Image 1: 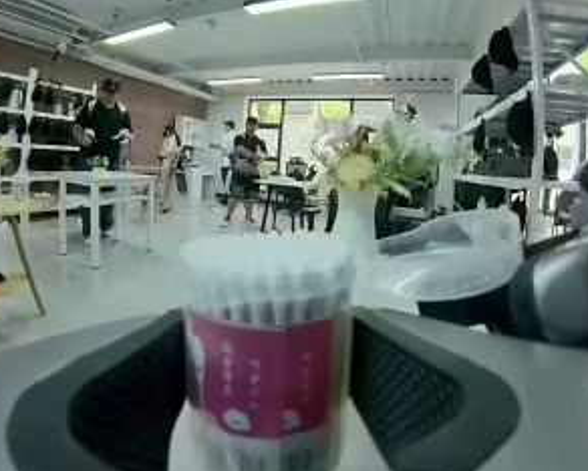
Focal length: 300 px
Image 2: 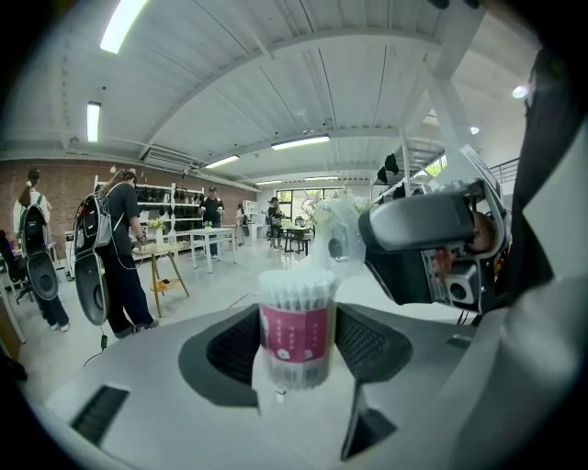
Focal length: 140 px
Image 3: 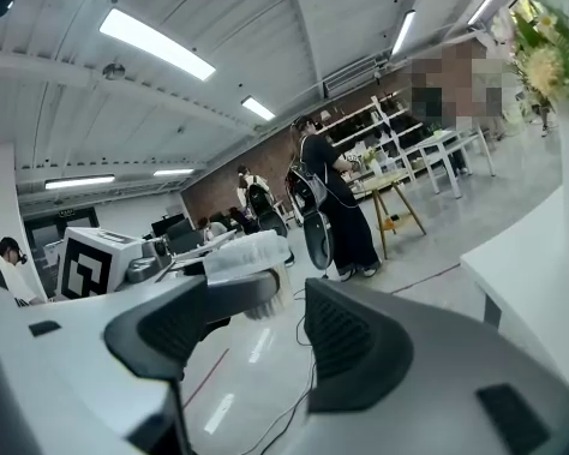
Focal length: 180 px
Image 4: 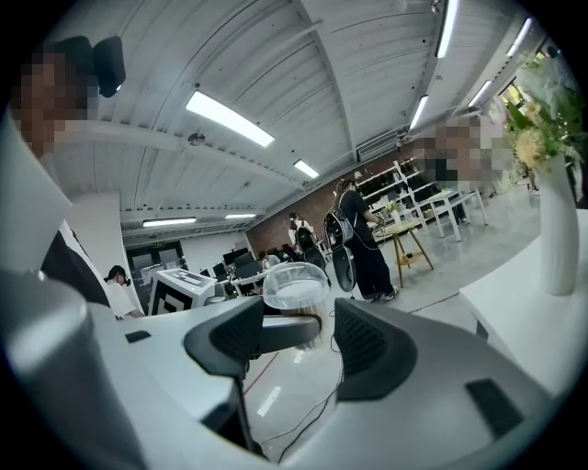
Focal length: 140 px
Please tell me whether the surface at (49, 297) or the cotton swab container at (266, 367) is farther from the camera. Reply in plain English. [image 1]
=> Of the pair the surface at (49, 297) and the cotton swab container at (266, 367), the one farther out is the surface at (49, 297).
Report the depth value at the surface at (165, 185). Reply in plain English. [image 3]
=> Along the camera's viewing axis, the surface at (165, 185) is 13 feet out.
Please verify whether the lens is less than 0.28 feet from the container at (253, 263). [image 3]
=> No
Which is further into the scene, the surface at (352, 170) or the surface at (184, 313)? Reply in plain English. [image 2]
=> Of the surface at (352, 170) and the surface at (184, 313), the camera is farther from the surface at (352, 170).
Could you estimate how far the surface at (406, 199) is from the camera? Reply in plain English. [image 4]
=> The scene depth at the surface at (406, 199) is 11 feet.
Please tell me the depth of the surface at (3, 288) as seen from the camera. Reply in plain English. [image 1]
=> Measured from the camera, the surface at (3, 288) is 4 feet away.
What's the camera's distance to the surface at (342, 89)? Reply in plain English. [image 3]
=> The camera sees the surface at (342, 89) at a depth of 11 feet.
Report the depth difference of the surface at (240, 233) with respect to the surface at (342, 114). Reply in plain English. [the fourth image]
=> Depth-wise, the surface at (240, 233) exceeds the surface at (342, 114) by 10 feet.
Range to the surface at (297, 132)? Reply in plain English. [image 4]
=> The distance between the lens and the surface at (297, 132) is 7 feet.
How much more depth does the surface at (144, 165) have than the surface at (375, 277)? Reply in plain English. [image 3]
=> The camera's distance to the surface at (144, 165) is greater than its distance to the surface at (375, 277) by 5 feet.
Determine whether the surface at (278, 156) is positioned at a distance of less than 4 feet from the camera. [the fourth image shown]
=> No
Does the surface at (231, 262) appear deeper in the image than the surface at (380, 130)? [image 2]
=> Yes
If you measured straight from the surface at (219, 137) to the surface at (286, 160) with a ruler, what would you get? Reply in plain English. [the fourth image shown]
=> The 3D distance between the surface at (219, 137) and the surface at (286, 160) comes to 5 feet.
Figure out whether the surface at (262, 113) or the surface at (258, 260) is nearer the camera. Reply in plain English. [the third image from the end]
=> Of the surface at (258, 260) and the surface at (262, 113), the lower depth value goes to the surface at (262, 113).
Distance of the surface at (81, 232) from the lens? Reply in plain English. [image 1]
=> The scene depth at the surface at (81, 232) is 10 feet.
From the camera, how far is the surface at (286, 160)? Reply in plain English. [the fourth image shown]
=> The camera is separated from the surface at (286, 160) by 10 feet.
